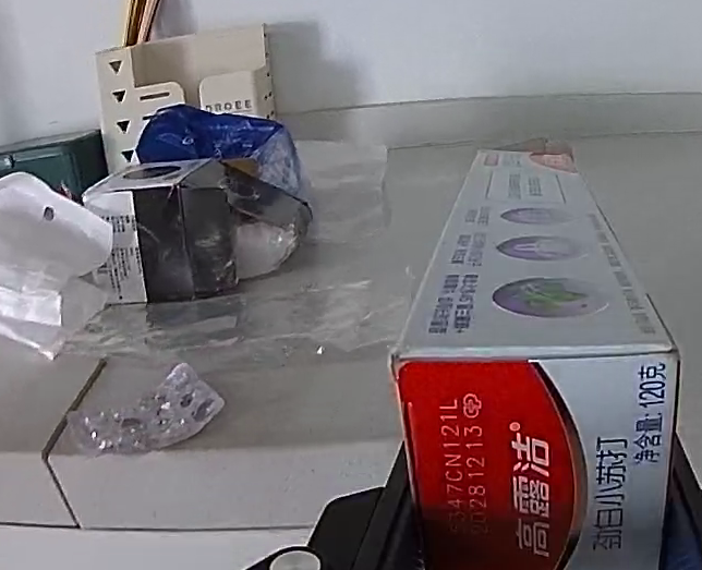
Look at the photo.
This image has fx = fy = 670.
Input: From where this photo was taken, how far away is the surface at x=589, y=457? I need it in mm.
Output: 90
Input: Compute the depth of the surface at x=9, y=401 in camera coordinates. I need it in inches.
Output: 14.4
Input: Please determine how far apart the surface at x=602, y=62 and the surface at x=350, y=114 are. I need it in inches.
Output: 12.8
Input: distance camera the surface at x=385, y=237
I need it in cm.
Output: 53.0
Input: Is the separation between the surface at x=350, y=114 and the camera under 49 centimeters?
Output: no
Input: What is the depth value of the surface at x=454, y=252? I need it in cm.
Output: 13.2
